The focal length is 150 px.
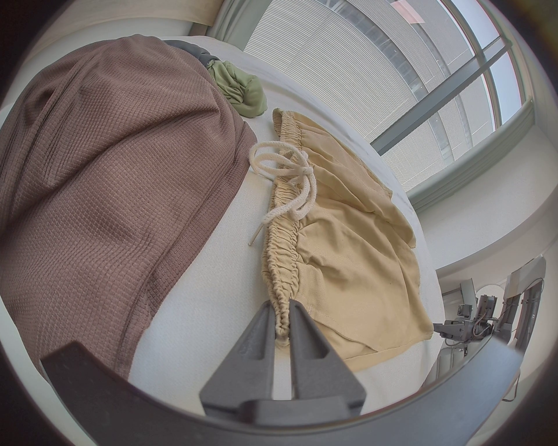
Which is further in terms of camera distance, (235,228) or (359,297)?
(359,297)

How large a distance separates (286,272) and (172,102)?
148mm

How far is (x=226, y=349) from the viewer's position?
72 millimetres

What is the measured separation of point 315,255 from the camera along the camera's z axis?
120 mm

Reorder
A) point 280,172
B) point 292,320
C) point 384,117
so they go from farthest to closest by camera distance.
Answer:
1. point 384,117
2. point 280,172
3. point 292,320

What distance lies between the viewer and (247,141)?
0.154 meters

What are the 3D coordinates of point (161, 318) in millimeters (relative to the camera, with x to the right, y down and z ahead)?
(-66, 53, 62)

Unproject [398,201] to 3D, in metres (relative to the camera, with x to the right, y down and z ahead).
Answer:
(0.555, -0.107, 0.589)

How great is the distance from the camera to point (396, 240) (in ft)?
0.799

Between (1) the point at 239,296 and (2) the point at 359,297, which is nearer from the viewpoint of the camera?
(1) the point at 239,296

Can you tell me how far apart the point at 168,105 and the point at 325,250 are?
0.176 metres

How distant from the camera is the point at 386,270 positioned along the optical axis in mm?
191

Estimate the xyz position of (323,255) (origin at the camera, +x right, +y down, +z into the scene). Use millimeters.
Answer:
(39, 28, 130)

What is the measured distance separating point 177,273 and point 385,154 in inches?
66.48

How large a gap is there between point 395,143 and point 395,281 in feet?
4.764

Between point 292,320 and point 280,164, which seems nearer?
point 292,320

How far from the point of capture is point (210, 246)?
0.329ft

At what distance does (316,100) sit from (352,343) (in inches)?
38.05

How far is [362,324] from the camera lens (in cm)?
12.6

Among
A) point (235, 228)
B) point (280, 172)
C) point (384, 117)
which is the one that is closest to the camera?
point (235, 228)

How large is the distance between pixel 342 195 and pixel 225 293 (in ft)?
0.534

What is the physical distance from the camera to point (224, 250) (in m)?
0.104

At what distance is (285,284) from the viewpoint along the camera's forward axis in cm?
8.9
